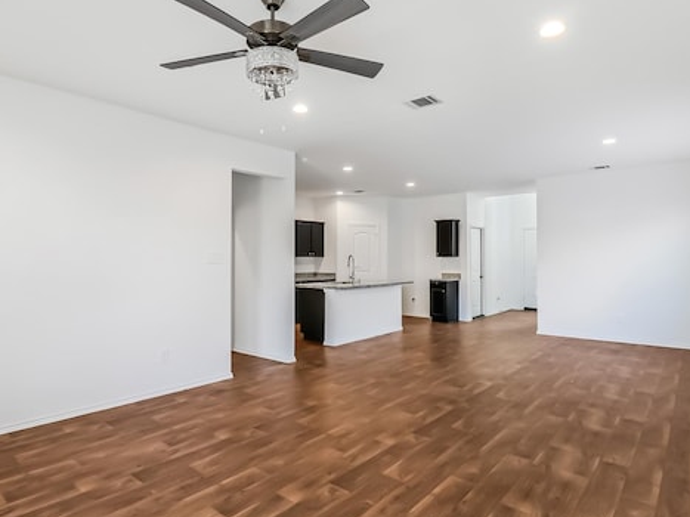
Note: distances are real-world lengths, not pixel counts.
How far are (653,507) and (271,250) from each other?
4371 mm

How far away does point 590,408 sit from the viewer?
403 centimetres

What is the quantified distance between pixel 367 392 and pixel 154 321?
7.37 feet

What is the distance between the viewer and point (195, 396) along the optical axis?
418cm

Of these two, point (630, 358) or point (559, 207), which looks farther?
point (559, 207)

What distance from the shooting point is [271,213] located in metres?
5.60

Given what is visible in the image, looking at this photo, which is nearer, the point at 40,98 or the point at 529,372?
the point at 40,98

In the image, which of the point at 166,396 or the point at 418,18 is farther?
the point at 166,396

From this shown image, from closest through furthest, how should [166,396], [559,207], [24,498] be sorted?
[24,498]
[166,396]
[559,207]

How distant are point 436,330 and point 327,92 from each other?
5.78 meters

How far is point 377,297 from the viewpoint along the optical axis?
780 centimetres

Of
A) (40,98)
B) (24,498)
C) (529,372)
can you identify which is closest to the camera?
(24,498)

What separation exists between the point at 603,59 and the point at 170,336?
4310mm

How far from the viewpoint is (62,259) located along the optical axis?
139 inches

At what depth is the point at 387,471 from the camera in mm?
2752

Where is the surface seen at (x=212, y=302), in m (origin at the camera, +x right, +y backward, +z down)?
(-1.47, -4.69, 0.48)

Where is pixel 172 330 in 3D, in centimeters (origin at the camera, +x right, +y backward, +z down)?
(-177, -431, 73)

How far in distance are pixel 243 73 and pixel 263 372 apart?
3302 mm

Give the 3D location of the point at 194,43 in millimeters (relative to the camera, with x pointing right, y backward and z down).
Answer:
(-976, -2792, -1381)

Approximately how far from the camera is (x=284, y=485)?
255 centimetres

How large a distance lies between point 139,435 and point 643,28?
4.39 m

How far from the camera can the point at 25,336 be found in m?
3.31

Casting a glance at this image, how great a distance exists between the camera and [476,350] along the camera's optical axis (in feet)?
21.2
